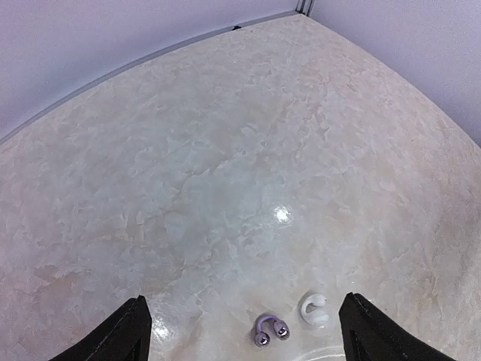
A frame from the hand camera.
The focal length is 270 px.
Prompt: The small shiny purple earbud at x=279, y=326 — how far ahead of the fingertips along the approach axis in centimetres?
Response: 6.0

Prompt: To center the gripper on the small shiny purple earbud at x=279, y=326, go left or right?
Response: right

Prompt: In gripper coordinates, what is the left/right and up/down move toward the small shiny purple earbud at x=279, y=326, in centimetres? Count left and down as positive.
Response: [-3.1, 10.7]

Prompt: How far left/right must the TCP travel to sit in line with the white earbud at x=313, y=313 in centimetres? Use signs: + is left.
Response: -6.0

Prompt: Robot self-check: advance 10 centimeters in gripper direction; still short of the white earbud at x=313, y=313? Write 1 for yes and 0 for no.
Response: 0

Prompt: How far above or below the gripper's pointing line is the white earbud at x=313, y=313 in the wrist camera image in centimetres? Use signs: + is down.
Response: 10.4

